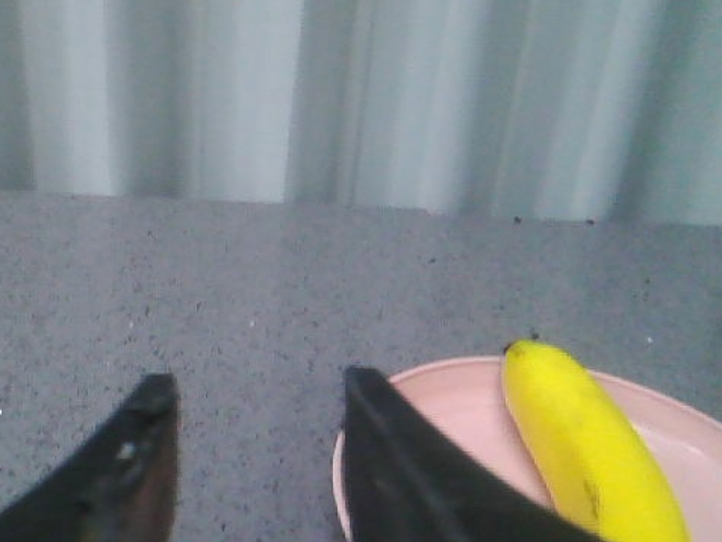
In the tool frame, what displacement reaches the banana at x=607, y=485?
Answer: The hand-frame displacement from the fingertips to the banana at x=607, y=485 is 0.135 m to the right, 0.112 m down and 0.136 m forward.
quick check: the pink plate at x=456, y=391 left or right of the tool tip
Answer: Looks like right.
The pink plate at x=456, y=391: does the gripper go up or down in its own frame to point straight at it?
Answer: In gripper coordinates, pointing straight at the pink plate at x=456, y=391 requires the gripper to move down.
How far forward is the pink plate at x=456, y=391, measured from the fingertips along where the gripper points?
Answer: About 0.235 m.
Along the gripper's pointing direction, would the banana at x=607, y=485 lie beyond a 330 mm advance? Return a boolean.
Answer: false
